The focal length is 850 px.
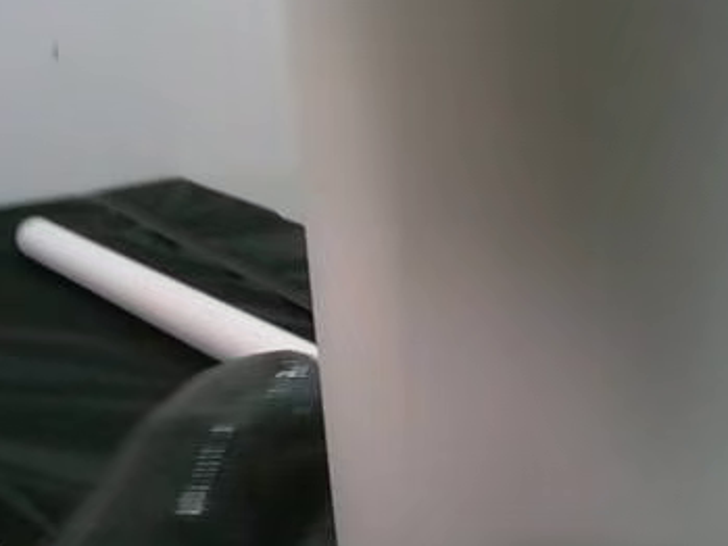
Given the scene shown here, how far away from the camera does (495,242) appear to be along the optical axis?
5.4cm

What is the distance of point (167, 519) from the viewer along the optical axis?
0.213ft

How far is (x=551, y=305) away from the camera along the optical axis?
53 mm

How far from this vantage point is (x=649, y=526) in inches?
2.29

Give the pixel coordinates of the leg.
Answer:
[626,240]

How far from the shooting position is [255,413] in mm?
76

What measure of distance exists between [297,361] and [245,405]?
0.43 inches

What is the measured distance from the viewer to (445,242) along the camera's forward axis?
5.5 centimetres

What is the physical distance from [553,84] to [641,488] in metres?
0.028

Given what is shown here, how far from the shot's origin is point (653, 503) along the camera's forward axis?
5.7cm

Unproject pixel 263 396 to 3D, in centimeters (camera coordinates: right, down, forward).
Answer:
(-0.9, 1.1, 7.9)

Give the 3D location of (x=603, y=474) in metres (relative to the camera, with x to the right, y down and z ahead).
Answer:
(0.016, 0.014, 0.056)

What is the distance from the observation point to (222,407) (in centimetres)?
7.7
